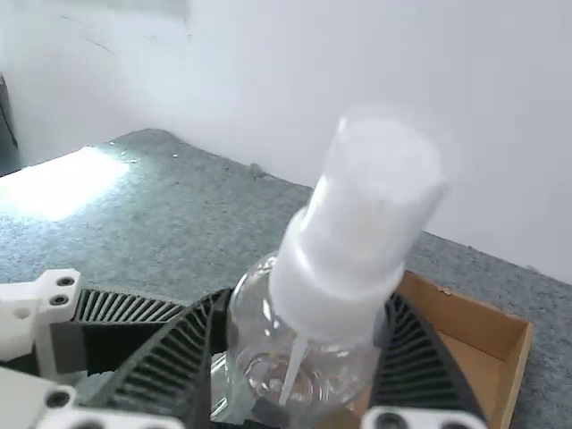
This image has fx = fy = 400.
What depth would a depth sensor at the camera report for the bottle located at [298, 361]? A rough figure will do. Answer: Estimated at 0.10 meters.
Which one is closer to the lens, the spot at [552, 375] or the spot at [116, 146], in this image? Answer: The spot at [552, 375] is in front.
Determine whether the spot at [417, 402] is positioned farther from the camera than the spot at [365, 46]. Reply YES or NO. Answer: NO.
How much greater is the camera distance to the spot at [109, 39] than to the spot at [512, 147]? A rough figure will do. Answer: Close to 0.29 meters.
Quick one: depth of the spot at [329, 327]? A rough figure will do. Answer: The spot at [329, 327] sits about 0.09 meters away.
